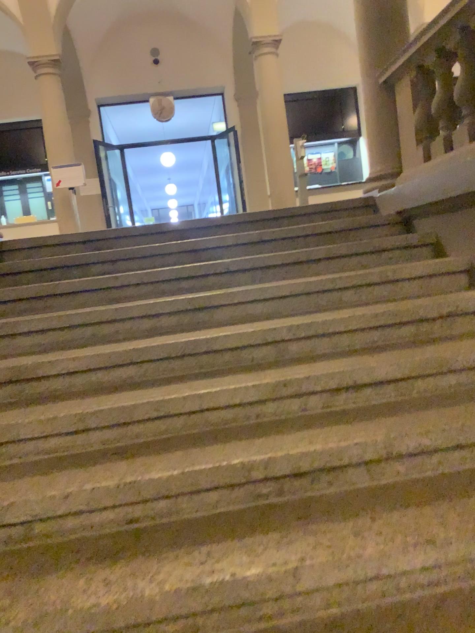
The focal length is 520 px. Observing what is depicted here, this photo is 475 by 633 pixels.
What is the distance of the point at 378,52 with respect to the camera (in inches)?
156

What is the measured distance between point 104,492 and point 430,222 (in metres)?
2.26

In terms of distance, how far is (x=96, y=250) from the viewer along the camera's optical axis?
3.29 meters

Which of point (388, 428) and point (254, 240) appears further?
point (254, 240)

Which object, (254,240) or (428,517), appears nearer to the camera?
(428,517)

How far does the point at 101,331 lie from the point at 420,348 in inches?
54.8

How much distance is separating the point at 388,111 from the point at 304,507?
3219mm

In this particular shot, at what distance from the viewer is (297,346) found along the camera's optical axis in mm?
2217

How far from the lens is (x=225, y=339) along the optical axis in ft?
7.52

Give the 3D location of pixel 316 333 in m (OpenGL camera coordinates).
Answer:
(0.35, -0.11, -2.29)

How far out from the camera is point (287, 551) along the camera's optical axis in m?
1.33

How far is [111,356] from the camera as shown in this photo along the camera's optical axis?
7.31 feet

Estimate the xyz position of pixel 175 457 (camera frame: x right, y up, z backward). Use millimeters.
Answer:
(-193, -470, -1665)

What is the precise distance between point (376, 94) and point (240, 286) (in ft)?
7.29

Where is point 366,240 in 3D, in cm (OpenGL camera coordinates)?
(75, 41, -305)

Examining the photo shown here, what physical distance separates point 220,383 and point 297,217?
5.79 ft

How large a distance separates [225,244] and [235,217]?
426 millimetres

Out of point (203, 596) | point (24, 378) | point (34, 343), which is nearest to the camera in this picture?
point (203, 596)

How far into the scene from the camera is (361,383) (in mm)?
1999

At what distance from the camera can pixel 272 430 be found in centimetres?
182

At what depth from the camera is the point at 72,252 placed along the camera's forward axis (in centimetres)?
324

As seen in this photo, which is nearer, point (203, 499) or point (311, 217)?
point (203, 499)

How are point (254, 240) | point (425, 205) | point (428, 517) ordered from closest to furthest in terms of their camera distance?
point (428, 517)
point (425, 205)
point (254, 240)
